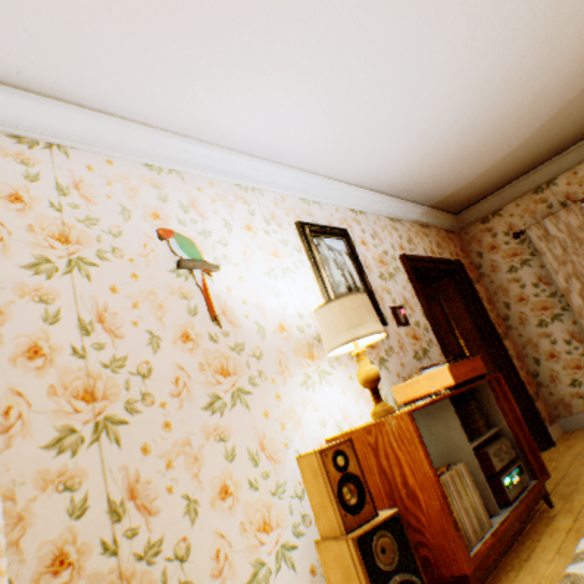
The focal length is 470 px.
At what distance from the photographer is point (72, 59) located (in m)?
2.40

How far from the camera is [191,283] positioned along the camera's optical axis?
293 centimetres

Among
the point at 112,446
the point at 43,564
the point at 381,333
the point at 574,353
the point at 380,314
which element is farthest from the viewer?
the point at 574,353

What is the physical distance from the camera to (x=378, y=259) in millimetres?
4829

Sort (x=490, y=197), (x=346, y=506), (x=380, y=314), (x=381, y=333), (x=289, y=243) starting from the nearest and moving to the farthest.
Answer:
(x=346, y=506), (x=381, y=333), (x=289, y=243), (x=380, y=314), (x=490, y=197)

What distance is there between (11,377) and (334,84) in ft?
8.83

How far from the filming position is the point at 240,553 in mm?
2441

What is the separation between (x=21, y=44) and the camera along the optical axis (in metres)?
2.23

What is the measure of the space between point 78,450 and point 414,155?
4.01m

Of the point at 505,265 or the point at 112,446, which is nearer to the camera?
the point at 112,446

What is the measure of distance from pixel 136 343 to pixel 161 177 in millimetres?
1217

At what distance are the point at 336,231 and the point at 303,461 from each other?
7.50ft

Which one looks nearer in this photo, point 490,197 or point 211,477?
point 211,477

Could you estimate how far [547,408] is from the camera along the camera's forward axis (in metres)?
6.32

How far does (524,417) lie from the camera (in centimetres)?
578

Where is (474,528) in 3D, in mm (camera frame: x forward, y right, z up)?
(2833, 1033, -1313)

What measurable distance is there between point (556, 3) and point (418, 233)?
3056 millimetres

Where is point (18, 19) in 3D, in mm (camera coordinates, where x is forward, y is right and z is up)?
(2106, -1301, 1297)

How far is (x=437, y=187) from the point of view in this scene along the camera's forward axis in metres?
5.77

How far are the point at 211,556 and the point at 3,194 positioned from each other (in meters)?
1.99

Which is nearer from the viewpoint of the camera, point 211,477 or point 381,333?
point 211,477

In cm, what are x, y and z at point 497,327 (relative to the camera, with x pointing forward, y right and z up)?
(639, 277, -44)

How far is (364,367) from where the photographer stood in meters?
3.13
